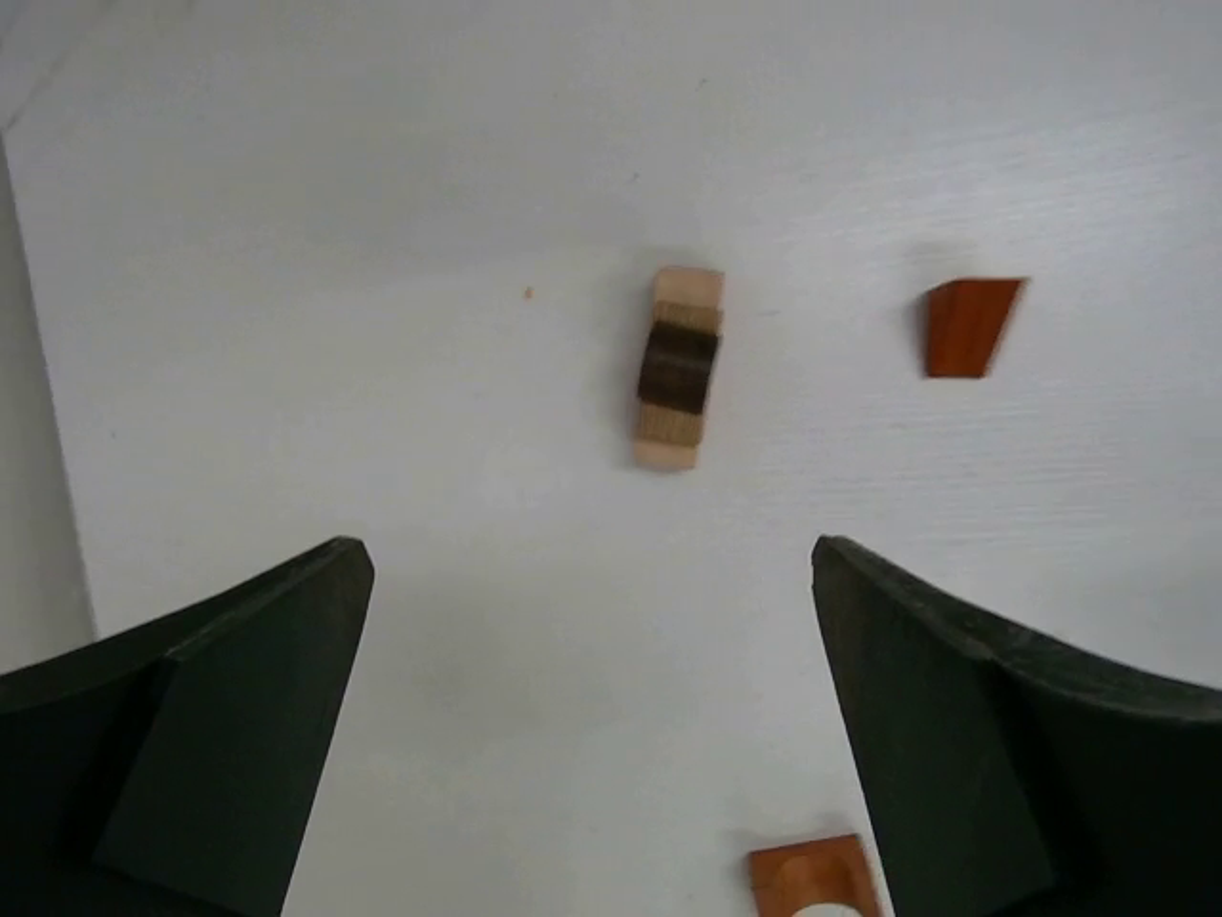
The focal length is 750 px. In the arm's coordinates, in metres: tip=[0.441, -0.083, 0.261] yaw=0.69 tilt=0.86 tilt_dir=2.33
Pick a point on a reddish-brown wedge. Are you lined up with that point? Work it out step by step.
Reddish-brown wedge: at (970, 325)
Where the gripper would land, going straight down: (645, 484)
Offset right in the picture: about 0.153 m
Offset up in the picture: about 0.075 m
Picture right, in the arm's axes = (cos(yaw), sin(yaw)) = (cos(0.69), sin(0.69)) = (0.771, 0.637)
Picture up, in the arm's axes = (-sin(yaw), cos(yaw)) = (-0.637, 0.771)
Move = offset right * picture right + offset up * picture up = 0.153 * (0.771, 0.637) + 0.075 * (-0.637, 0.771) = (0.070, 0.155) m
Goal = tip + move = (0.441, -0.083) + (0.070, 0.155) = (0.511, 0.072) m
Distance to move = sqrt(0.070^2 + 0.155^2) = 0.170 m
Lined up (within 0.02 m)? 0.170 >= 0.02, so no
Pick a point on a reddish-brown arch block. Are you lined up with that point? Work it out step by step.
Reddish-brown arch block: at (812, 879)
Where the gripper would land, going straight down: (645, 484)
Offset right in the picture: about 0.086 m
Offset up in the picture: about -0.204 m
Picture right, in the arm's axes = (cos(yaw), sin(yaw)) = (cos(0.69), sin(0.69)) = (0.771, 0.637)
Picture up, in the arm's axes = (-sin(yaw), cos(yaw)) = (-0.637, 0.771)
Move = offset right * picture right + offset up * picture up = 0.086 * (0.771, 0.637) + (-0.204) * (-0.637, 0.771) = (0.196, -0.103) m
Goal = tip + move = (0.441, -0.083) + (0.196, -0.103) = (0.637, -0.186) m
Distance to move = sqrt(0.196^2 + (-0.103)^2) = 0.221 m
Lined up (within 0.02 m)? 0.221 >= 0.02, so no
